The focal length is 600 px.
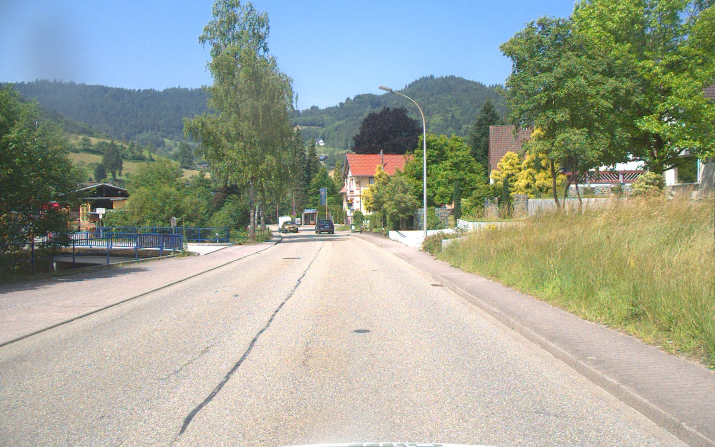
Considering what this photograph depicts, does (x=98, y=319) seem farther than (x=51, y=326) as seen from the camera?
Yes

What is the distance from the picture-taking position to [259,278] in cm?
1712

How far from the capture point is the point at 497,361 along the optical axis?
675 centimetres

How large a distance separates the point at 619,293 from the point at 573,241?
5.33m

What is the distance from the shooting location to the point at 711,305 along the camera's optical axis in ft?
21.8

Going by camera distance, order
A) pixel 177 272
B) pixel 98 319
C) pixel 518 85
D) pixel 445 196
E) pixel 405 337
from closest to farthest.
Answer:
pixel 405 337
pixel 98 319
pixel 177 272
pixel 518 85
pixel 445 196

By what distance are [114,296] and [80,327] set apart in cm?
405

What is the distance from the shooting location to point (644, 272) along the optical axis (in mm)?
7937

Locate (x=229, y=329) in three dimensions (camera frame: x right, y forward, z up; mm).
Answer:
(-1943, 8720, -1518)

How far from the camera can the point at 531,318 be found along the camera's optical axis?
9.01 metres

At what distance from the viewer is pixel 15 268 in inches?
776

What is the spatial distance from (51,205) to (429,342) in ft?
56.4

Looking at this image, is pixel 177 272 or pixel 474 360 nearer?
pixel 474 360

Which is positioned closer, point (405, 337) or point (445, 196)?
point (405, 337)

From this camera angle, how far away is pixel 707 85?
24.6 meters

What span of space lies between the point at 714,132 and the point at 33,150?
78.1 ft

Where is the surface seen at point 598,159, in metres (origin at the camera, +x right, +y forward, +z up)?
(10.54, 26.97, 2.56)

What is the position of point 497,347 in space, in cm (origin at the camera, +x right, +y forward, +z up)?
(165, 741, -150)

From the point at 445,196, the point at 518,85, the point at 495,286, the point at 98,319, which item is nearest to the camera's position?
the point at 98,319

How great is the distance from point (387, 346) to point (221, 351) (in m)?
2.00

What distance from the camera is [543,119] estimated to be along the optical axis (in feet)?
72.0

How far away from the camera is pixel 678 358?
619 centimetres

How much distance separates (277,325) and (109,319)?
326 cm
